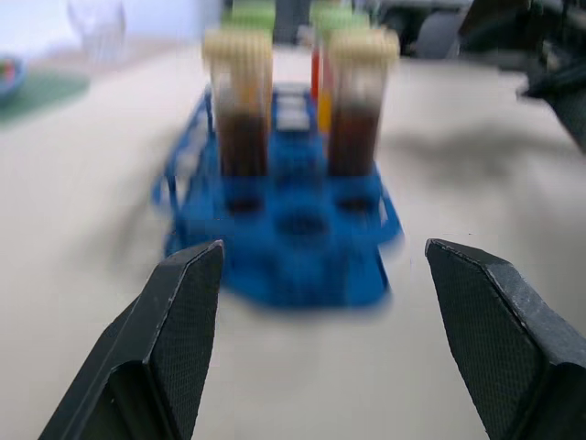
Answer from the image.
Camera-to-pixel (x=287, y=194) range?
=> Approximately 20.3 centimeters.
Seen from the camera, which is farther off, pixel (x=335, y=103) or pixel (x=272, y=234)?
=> Pixel (x=335, y=103) is further away.
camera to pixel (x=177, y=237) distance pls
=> Maybe 22.6 centimeters.
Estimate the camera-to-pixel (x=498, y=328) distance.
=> 6.8 centimeters, roughly.
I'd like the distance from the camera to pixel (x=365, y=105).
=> 20.7 centimeters.
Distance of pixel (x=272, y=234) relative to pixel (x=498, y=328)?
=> 12.6 centimeters
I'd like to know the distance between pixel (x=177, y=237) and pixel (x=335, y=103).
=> Estimated: 12.7 centimeters.
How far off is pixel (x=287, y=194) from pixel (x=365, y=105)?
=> Looks like 6.8 centimeters.
